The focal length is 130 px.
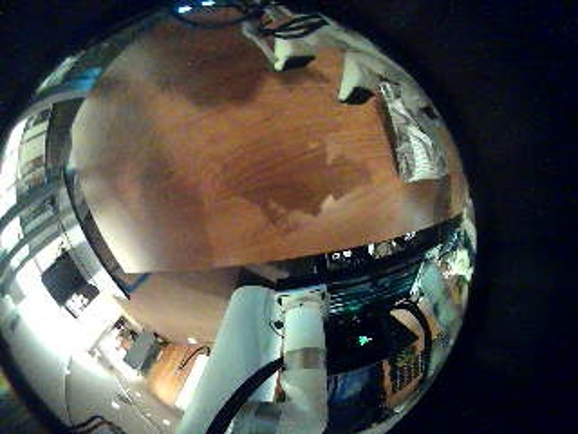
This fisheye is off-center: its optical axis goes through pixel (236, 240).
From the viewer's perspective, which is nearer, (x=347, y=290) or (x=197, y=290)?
(x=347, y=290)

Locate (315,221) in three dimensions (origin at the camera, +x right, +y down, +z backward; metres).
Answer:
(0.105, -0.025, -0.161)

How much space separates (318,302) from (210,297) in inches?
59.19

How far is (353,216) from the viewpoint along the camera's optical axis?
0.463 feet

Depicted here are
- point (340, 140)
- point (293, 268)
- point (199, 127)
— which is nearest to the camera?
point (340, 140)

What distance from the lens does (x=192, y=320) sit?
209.4 cm

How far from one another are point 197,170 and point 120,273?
224.9 cm

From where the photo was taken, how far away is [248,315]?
0.910 m

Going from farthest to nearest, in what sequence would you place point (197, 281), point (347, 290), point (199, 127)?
point (197, 281) > point (347, 290) > point (199, 127)

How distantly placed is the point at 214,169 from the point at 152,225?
0.169 meters

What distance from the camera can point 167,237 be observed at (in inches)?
9.71

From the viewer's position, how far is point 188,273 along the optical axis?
4.763 ft

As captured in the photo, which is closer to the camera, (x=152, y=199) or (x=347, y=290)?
(x=152, y=199)

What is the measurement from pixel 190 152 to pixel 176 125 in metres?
0.049

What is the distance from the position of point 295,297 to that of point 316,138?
314mm

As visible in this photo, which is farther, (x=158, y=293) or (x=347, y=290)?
(x=158, y=293)

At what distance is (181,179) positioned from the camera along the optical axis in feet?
0.594

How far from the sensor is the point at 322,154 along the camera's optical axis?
0.120 metres

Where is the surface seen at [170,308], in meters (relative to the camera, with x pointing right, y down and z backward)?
(-1.138, 1.195, -2.093)

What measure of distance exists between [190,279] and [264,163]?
5.095 ft

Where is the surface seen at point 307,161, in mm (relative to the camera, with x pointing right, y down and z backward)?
(83, -91, -130)

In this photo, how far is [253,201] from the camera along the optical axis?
0.171m

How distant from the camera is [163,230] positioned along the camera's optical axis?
0.240m
